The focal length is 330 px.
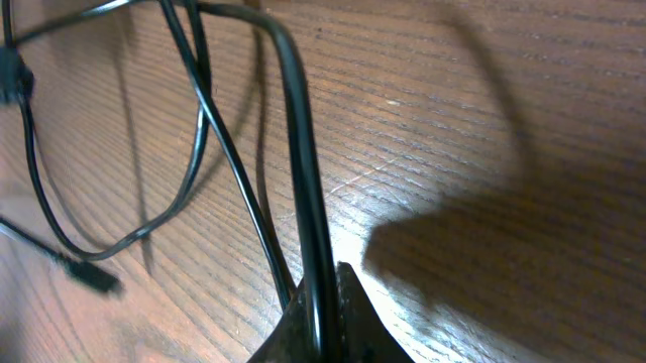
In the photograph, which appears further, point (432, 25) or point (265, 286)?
point (265, 286)

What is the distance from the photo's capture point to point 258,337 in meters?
0.14

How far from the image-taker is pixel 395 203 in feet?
0.35

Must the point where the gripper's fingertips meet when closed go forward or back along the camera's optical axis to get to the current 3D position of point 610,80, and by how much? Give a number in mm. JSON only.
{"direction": "back", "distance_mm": 17}

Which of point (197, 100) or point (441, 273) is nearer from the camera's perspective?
point (441, 273)

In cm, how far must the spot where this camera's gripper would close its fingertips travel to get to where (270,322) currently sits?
4.9

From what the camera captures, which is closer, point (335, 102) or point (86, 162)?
point (335, 102)

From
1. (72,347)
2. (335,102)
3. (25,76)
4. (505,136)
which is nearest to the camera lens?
(505,136)

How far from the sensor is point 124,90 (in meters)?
0.18

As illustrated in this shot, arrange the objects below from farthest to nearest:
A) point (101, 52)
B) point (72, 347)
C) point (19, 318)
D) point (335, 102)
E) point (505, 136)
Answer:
point (19, 318) > point (72, 347) > point (101, 52) > point (335, 102) > point (505, 136)

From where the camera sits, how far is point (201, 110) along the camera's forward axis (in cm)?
14.5

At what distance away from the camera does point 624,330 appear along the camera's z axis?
0.08 meters

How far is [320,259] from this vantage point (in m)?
0.07

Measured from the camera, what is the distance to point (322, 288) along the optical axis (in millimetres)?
72

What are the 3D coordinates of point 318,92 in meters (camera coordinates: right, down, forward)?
(-0.001, -0.032, 0.118)

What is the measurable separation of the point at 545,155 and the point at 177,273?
159 millimetres

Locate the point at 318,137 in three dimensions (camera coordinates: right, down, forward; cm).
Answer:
(-0.1, -1.5, 11.8)

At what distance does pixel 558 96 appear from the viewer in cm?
8.3

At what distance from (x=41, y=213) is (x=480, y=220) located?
11.18 inches

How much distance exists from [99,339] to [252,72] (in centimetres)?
19.3

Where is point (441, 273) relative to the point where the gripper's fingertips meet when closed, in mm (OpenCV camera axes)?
(37, -6, 4)

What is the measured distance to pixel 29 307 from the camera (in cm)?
25.0

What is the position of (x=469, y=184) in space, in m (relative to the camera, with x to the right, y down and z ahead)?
(0.043, 0.001, 0.094)

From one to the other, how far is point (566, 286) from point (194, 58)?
0.512 feet

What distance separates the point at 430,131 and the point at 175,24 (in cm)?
12.4

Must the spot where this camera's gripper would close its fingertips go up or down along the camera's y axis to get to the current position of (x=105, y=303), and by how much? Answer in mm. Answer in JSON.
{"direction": "down", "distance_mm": 39}

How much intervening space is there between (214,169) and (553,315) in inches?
5.12
